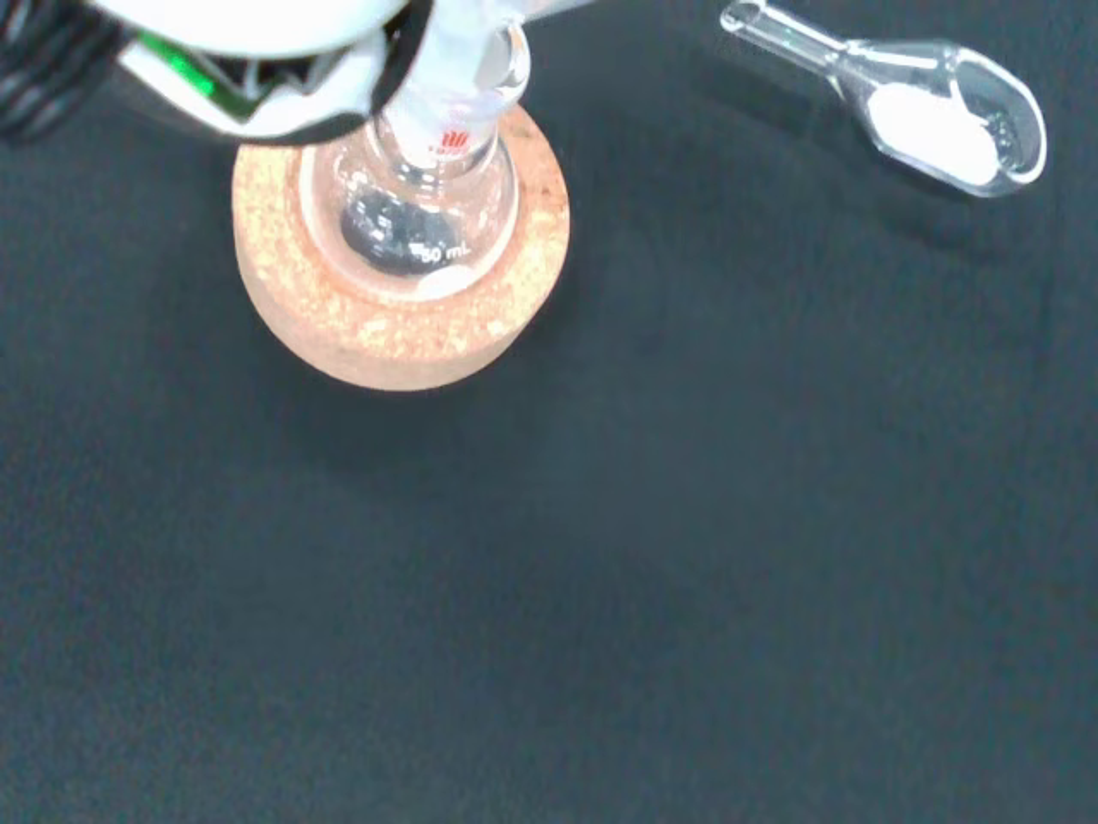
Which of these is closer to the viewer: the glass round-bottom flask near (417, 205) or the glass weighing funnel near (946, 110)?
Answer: The glass round-bottom flask
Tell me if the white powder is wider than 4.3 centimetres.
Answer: No
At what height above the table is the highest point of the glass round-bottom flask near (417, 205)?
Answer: 9.2 centimetres
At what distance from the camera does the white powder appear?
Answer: 31.7 centimetres
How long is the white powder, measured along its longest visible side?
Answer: 4.4 centimetres
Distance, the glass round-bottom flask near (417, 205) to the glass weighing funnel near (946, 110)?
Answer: 18.0 centimetres
